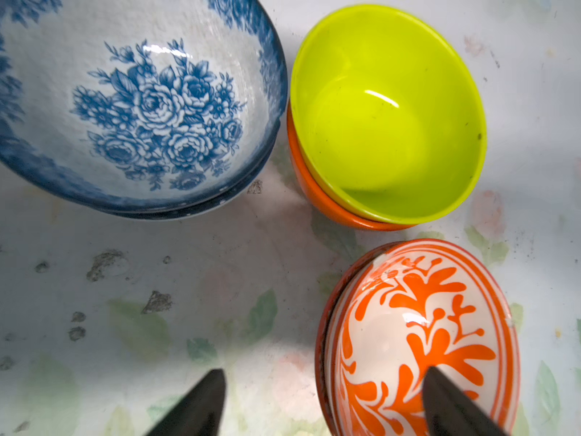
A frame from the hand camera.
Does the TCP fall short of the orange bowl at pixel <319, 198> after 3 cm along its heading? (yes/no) yes
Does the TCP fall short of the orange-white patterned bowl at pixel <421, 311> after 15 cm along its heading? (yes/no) no
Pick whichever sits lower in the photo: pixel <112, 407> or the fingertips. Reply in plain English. Pixel <112, 407> is lower in the photo.
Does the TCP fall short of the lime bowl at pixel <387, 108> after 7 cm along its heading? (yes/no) yes
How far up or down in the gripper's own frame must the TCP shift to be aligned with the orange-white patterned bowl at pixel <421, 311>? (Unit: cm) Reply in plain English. In the gripper's own frame, the vertical correction needed to align with the orange-white patterned bowl at pixel <421, 311> is 3 cm down.
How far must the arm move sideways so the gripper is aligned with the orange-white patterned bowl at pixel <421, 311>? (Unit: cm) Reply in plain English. About 7 cm to the right.
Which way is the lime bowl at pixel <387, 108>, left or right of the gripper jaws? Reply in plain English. Right.
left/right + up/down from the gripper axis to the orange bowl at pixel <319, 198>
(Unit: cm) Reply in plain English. 0 cm to the left and 4 cm up, then it's aligned.
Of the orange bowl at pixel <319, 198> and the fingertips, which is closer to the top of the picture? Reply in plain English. The orange bowl at pixel <319, 198> is closer to the top edge than the fingertips.
